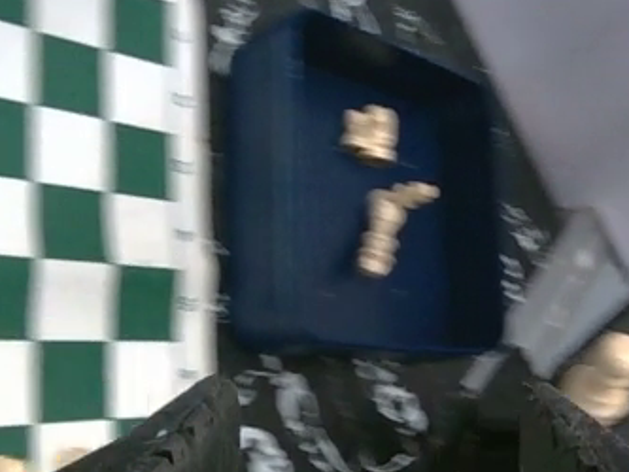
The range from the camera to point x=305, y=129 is 509 millimetres.
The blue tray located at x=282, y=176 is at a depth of 423 millimetres.
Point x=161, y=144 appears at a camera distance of 439 millimetres.
